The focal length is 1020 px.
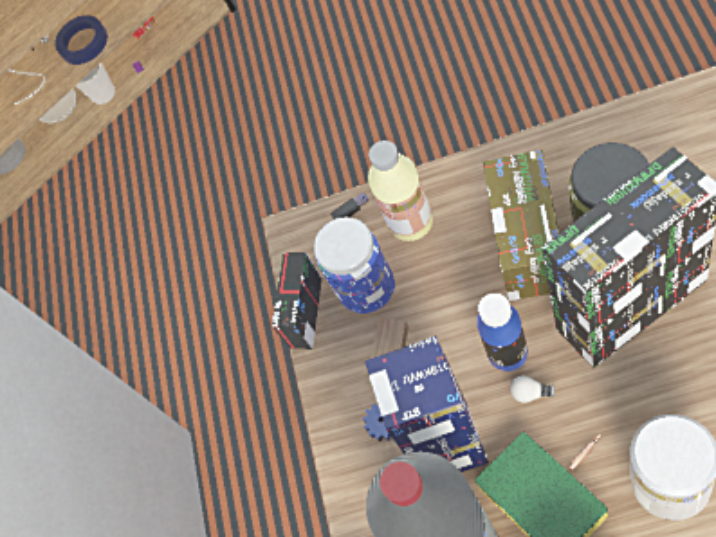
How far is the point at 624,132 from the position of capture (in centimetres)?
120.6

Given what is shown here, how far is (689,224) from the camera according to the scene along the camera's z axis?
95.3 cm

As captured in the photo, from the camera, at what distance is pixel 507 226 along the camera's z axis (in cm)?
109.8

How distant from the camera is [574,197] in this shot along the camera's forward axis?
109.7 centimetres

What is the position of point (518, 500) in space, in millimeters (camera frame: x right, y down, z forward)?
(157, 228, 1026)

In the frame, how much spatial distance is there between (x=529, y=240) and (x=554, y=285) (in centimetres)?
9.8

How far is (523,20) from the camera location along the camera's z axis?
2.09m

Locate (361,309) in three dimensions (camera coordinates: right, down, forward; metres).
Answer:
(0.004, 0.046, 1.166)

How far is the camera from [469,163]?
4.057 feet

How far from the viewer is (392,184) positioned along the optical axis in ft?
3.62

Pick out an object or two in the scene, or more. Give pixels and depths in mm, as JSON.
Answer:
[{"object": "sponge", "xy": [541, 496], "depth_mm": 1022}, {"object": "box", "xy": [426, 404], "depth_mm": 908}, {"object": "bulb", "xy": [529, 390], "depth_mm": 1076}]

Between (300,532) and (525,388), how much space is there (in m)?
0.80

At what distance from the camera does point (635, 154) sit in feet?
3.55

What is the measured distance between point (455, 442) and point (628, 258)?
0.24m
